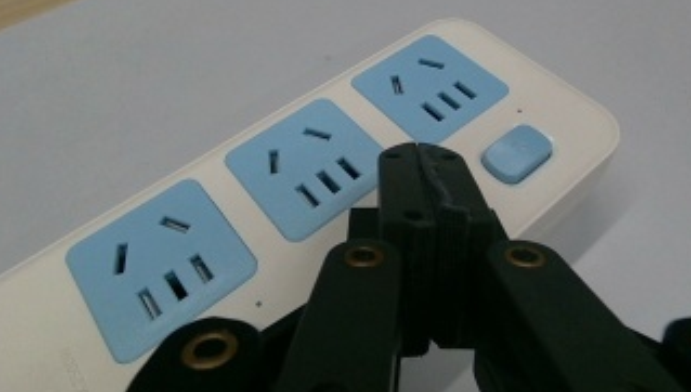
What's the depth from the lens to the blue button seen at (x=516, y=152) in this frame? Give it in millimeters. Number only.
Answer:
116
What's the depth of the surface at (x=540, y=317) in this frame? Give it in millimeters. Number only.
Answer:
60
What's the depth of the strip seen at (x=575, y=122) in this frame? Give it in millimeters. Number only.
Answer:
121
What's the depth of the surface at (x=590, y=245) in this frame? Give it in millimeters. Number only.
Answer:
133
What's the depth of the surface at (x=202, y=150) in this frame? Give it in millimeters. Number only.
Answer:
166
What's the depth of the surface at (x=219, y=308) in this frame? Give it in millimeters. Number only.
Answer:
103
